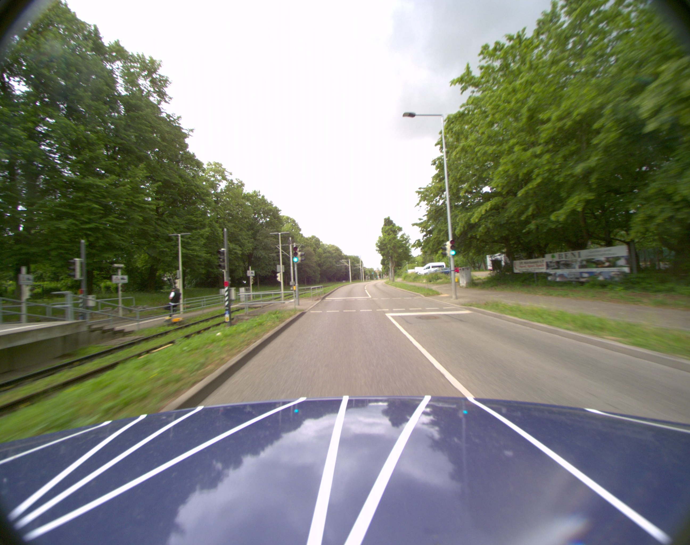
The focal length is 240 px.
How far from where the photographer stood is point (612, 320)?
6692 mm

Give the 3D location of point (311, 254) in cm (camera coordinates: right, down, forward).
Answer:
(-814, -503, 5727)

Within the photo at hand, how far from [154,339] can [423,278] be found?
31.6 meters

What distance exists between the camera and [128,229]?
57.0ft

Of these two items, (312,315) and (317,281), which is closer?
(312,315)

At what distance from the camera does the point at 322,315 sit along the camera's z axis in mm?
10424

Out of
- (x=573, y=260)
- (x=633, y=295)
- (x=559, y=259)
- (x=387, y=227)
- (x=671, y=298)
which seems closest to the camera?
(x=671, y=298)

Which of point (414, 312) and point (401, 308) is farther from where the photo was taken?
point (401, 308)

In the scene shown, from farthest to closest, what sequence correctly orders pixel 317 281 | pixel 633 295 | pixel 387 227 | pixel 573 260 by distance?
pixel 317 281 > pixel 387 227 > pixel 573 260 > pixel 633 295

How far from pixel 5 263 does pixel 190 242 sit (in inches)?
433

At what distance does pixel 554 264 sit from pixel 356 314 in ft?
37.8

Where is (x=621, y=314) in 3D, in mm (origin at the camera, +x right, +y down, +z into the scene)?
(8231, 1169, 7249)

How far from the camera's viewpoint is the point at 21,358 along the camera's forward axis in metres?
6.60

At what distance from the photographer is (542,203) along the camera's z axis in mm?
10629

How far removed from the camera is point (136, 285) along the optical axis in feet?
95.0

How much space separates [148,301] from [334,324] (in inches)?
823

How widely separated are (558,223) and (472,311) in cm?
514

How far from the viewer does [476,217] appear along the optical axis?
1148 centimetres

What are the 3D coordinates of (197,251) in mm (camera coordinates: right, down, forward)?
(-15503, -2430, 25263)

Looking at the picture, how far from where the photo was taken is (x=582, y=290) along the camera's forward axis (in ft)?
35.8

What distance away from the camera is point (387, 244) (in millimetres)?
37023

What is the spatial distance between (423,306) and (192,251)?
866 inches

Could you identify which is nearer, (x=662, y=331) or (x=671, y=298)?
(x=662, y=331)
